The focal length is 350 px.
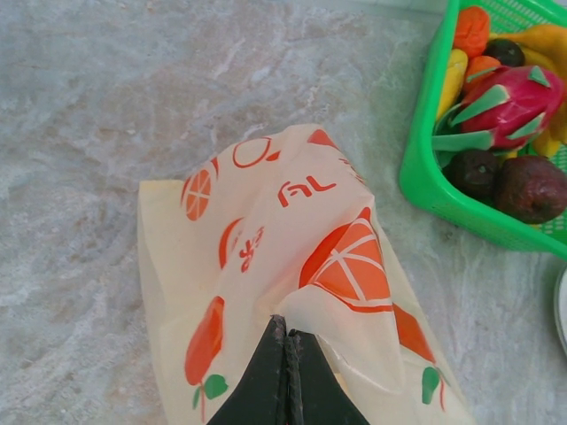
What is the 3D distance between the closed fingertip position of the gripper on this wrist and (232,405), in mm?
41

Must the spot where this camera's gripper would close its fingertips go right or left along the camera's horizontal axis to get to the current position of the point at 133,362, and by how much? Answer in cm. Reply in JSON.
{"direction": "left", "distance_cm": 13.2}

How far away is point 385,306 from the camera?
0.11 meters

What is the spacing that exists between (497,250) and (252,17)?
443 millimetres

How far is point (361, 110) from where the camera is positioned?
0.46 m

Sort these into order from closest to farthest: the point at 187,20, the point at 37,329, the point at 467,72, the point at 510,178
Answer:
the point at 37,329 < the point at 510,178 < the point at 187,20 < the point at 467,72

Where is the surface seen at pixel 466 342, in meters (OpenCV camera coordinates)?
(0.212, 0.148, 0.397)

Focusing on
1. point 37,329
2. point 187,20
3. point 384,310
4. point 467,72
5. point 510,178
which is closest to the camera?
point 384,310

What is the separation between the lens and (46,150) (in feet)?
1.10

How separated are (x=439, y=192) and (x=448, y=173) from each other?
0.10 m

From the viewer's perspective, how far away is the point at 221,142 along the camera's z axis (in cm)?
38.8

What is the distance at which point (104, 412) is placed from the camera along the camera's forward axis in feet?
0.94

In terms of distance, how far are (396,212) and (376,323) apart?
1.115 ft

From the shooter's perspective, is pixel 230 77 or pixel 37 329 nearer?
pixel 37 329

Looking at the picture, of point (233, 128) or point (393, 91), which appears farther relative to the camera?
point (393, 91)

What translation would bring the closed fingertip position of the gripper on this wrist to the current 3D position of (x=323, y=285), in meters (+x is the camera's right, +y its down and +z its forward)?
(0.012, -0.009, 0.020)

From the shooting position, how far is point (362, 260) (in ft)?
0.39

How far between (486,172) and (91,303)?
17.08 inches

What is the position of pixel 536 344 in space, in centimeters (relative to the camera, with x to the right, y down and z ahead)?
(31.2, 16.0, 42.2)

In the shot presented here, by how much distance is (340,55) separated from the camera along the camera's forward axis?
0.48 meters

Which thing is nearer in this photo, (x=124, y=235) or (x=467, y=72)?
(x=124, y=235)

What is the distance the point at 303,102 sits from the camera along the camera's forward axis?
435mm

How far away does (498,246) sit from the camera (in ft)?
1.48

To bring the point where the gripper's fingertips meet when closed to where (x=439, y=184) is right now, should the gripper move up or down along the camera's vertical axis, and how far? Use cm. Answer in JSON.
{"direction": "up", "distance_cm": 6.1}

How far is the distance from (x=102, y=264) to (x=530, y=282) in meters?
0.51

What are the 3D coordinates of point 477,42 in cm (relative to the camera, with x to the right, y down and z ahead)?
(26.7, -23.5, 46.9)

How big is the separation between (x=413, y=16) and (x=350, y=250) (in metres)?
0.56
